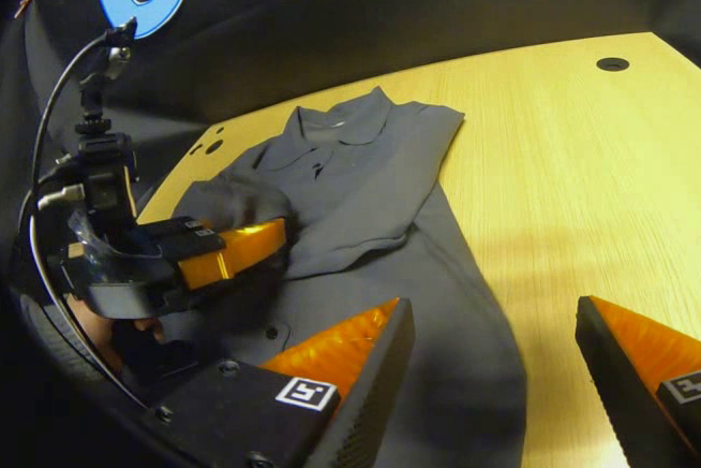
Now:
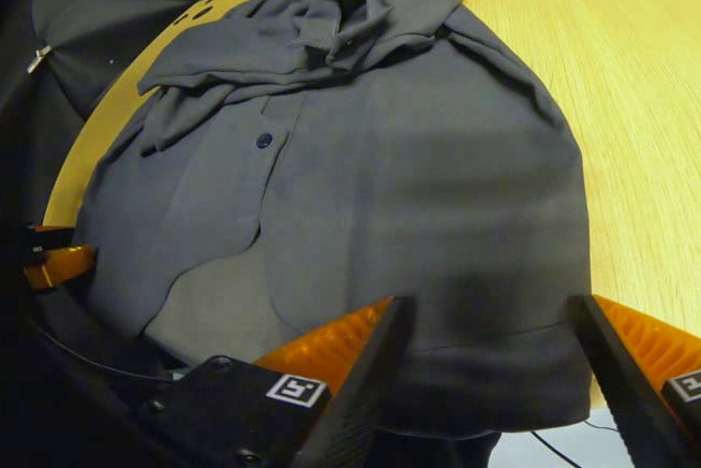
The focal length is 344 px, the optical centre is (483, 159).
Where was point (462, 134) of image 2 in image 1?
[426, 357]
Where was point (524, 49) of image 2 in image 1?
[495, 241]
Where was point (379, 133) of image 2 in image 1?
hidden
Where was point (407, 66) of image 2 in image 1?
[381, 268]
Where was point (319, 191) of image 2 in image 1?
hidden
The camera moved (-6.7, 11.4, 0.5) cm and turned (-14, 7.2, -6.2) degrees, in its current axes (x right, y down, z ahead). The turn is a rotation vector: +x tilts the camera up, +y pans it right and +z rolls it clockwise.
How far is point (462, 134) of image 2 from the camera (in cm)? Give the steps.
Same point in image 1: (426, 357)
Lens distortion: too large to triangulate
Estimated depth ≈ 21.8 cm
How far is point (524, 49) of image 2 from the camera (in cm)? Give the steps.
Same point in image 1: (495, 241)
Lens distortion: too large to triangulate
Estimated depth ≈ 28.5 cm
